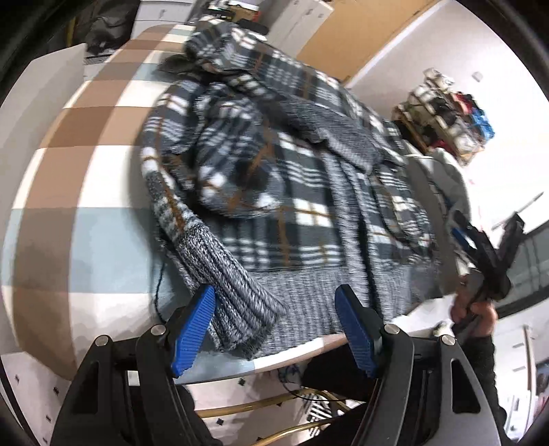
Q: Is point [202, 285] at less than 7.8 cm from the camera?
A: no
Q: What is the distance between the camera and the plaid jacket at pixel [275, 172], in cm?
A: 16.9
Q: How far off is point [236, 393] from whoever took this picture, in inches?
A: 17.5
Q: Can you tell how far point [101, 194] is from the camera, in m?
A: 0.114
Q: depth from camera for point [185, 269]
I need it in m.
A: 0.114
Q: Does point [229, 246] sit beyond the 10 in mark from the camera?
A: no
